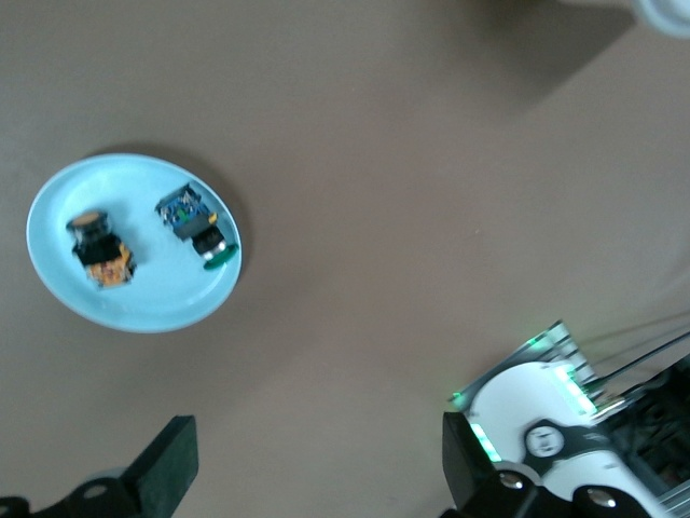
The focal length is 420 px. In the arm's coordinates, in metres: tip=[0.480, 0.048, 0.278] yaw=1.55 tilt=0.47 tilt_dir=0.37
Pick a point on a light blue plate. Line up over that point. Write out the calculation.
Light blue plate: pixel (170, 294)
Spot straight below the gripper: (280, 185)
Error right in the picture ≈ -0.126 m
Error up in the picture ≈ -0.107 m
Picture right, in the arm's axes = (cos(yaw), sin(yaw)) = (cos(1.55), sin(1.55)) = (0.021, 1.000)
Picture up, in the arm's axes = (-sin(yaw), cos(yaw)) = (-1.000, 0.021)
Move = error right × picture right + error up × picture up = -0.126 × (0.021, 1.000) + (-0.107) × (-1.000, 0.021) = (0.104, -0.128) m
Goal = tip + move = (0.480, 0.048) + (0.104, -0.128) = (0.584, -0.080) m
Distance to move = √(0.104² + (-0.128)²) = 0.165 m
Already lined up (within 0.02 m)? 0.165 ≥ 0.02, so no
